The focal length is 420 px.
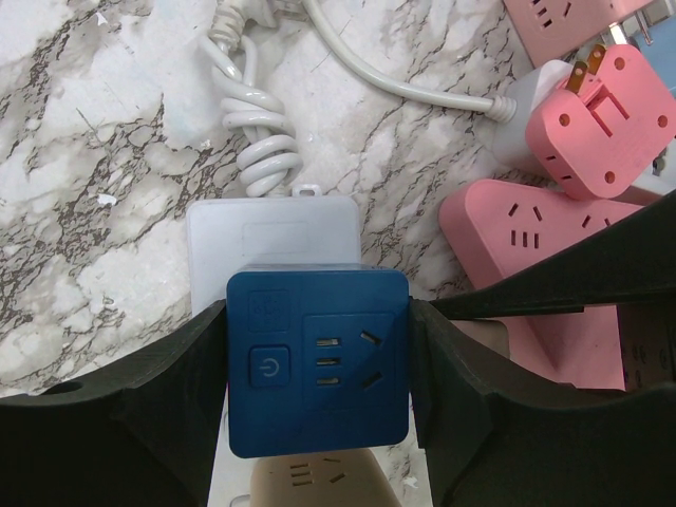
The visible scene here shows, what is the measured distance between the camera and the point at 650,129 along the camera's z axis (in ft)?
0.657

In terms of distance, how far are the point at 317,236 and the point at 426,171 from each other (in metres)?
0.080

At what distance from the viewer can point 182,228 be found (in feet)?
0.683

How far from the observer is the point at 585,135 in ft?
0.633

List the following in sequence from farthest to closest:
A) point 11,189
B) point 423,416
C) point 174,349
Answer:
point 11,189
point 423,416
point 174,349

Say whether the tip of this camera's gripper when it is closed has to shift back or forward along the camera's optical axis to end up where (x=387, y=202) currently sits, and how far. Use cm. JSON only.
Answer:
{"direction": "forward", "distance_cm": 7.7}

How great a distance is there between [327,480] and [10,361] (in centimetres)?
16.4

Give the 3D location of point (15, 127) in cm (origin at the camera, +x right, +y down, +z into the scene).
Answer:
(-15.4, -6.2, 19.3)

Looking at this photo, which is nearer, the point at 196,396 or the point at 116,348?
the point at 196,396

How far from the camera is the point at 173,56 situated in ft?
0.667

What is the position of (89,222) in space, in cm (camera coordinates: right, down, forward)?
(-12.3, -1.8, 20.1)

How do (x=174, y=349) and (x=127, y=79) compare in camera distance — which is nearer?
(x=174, y=349)

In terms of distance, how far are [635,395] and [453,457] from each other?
5.8 centimetres

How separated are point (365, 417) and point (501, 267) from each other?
0.106 metres

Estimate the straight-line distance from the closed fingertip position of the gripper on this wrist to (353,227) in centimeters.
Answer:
5.5

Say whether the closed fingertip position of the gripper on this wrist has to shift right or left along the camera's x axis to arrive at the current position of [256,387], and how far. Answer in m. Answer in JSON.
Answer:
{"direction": "left", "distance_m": 0.020}

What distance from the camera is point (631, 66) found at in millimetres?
197

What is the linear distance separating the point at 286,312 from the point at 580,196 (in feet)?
0.532

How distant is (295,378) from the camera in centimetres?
13.0

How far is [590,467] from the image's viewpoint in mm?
48

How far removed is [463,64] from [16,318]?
26.5 cm

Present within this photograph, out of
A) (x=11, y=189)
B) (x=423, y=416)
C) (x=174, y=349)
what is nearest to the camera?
(x=174, y=349)

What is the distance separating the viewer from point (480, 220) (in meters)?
0.200

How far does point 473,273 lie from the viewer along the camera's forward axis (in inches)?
8.61

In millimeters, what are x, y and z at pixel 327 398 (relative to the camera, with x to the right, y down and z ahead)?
(-4, 45, 132)

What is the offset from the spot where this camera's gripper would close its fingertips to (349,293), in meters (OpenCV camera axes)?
(0.009, -0.008, -0.017)

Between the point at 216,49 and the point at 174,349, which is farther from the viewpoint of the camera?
the point at 216,49
